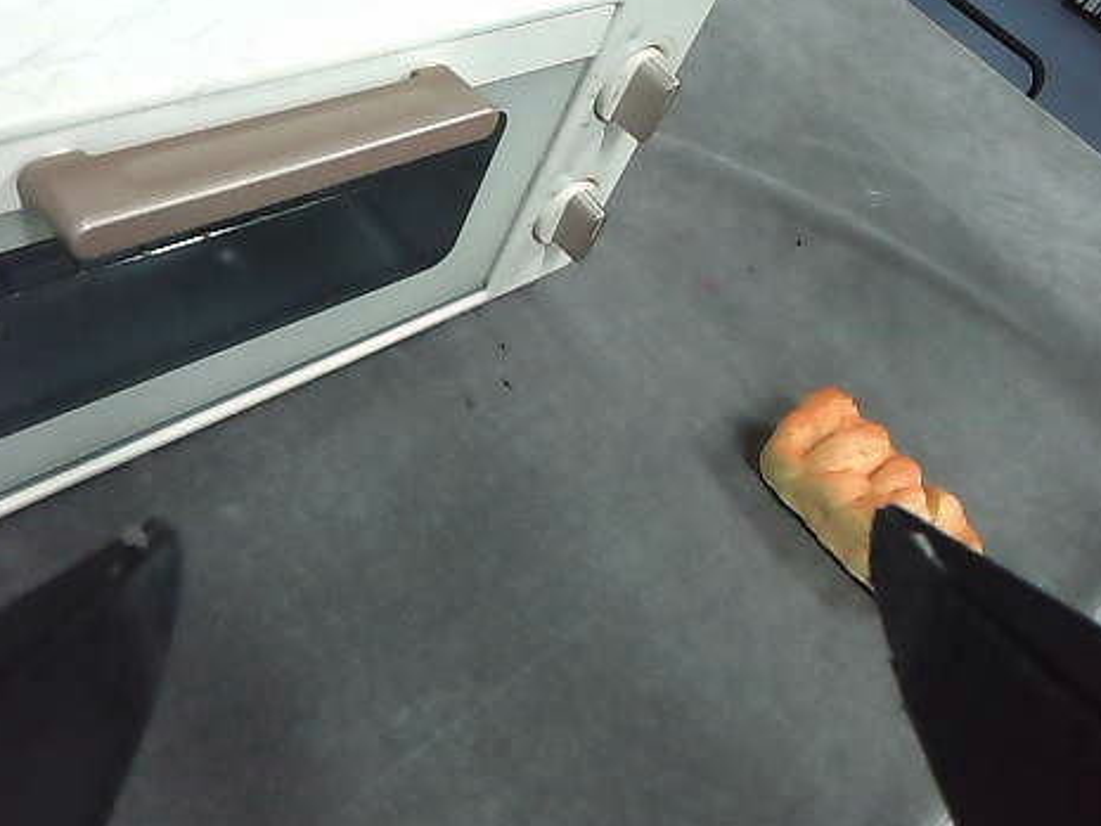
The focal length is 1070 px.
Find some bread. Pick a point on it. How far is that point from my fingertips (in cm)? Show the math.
Where the fingertips would meet: at (537, 543), depth ≈ 12.3 cm
Bread: at (863, 479), depth ≈ 49.4 cm
Ahead = object depth - fingertip depth = 49.4 - 12.3 = 37.1 cm
Right of the fingertips ≈ 15.2 cm
Down from the fingertips ≈ 5.9 cm
Straight-line distance = √(ahead² + right² + down²) = √(37.1² + 15.2² + 5.9²) = 40.5 cm
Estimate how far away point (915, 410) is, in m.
0.605
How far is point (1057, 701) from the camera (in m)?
0.083
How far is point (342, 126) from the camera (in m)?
0.302
